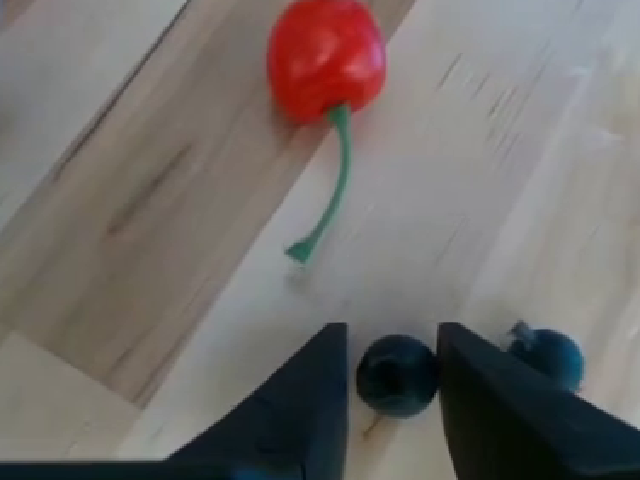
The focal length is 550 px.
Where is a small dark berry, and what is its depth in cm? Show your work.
Position in the image: (395, 377)
Opposite edges: (379, 414), (416, 340)
Apparent size = √((416 − 379)² + (414 − 340)²) = 83 px
True size ≈ 1.6 cm
Depth = focal length × true size / apparent size = 550 × 1.6 / 83 = 10.6 cm
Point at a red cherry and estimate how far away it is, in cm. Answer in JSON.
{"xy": [324, 48], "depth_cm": 10.4}
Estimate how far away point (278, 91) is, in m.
0.108
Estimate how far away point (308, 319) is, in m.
0.112
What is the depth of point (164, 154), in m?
0.116
